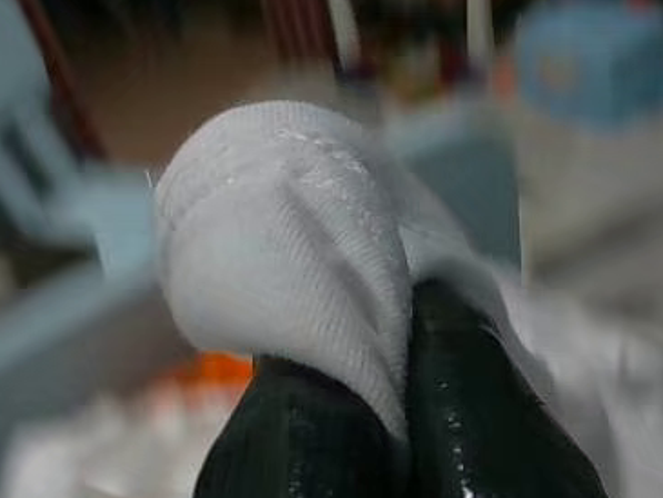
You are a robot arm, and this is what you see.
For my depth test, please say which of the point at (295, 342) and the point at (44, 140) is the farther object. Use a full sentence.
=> Seen from the camera, of the point at (295, 342) and the point at (44, 140) the further one is the point at (44, 140).
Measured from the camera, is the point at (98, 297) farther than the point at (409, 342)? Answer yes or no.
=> yes
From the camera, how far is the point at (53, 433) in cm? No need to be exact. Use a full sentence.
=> In this image, the depth of the point at (53, 433) is roughly 37 cm.
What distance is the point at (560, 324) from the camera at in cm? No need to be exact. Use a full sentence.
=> The point at (560, 324) has a depth from the camera of 34 cm.
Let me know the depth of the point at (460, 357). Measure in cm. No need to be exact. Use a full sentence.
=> The range from the camera to the point at (460, 357) is 7 cm.
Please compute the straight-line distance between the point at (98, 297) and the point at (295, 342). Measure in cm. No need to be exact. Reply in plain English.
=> Straight-line distance, the point at (98, 297) to the point at (295, 342): 33 cm.
